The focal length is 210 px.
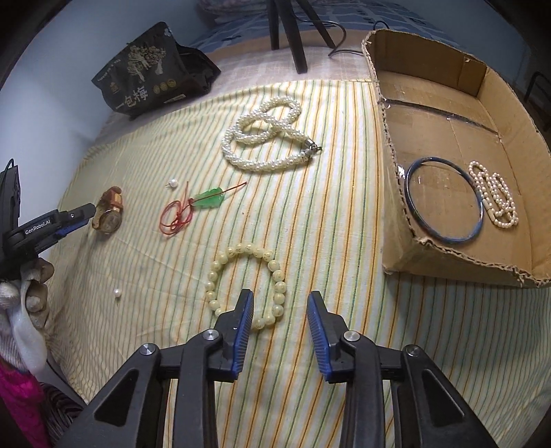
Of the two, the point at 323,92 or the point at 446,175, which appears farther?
the point at 323,92

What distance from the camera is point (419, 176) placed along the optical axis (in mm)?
127

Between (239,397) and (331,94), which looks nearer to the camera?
(239,397)

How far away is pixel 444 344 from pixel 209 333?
0.14 m

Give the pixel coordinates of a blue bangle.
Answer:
(444, 200)

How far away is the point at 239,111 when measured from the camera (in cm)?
20.6

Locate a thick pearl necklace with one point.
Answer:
(269, 137)

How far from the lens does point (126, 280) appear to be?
0.581 ft

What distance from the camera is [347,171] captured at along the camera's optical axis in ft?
0.49

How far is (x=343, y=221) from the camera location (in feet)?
0.45

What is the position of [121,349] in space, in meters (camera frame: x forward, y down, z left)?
(0.156, 0.116, 0.165)

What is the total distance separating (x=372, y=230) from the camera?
0.431 feet

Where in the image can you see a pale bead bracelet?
(240, 272)

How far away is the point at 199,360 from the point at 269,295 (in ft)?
0.26

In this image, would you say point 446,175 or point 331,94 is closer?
point 446,175

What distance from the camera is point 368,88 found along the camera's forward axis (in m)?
0.18

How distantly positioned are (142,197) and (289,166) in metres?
0.17

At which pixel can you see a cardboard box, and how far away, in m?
[389,137], 0.079 m

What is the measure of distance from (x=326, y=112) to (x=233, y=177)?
0.361 feet

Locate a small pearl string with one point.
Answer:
(496, 196)

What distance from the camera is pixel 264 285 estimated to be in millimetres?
140

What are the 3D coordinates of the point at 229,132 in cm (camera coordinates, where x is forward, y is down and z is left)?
(19.2, -10.8, 4.8)
